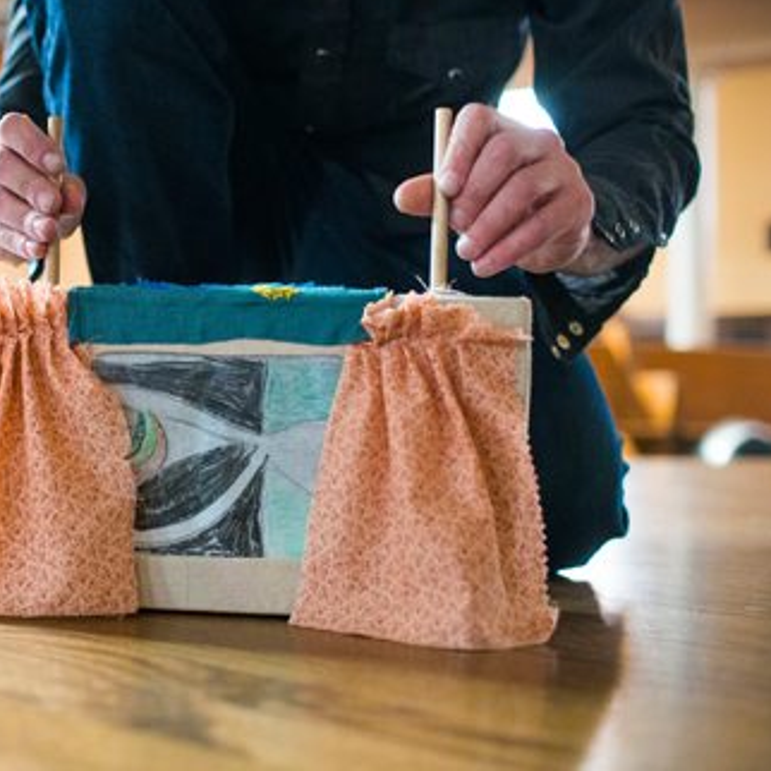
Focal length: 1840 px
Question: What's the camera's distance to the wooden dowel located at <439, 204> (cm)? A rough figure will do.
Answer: approx. 113 cm

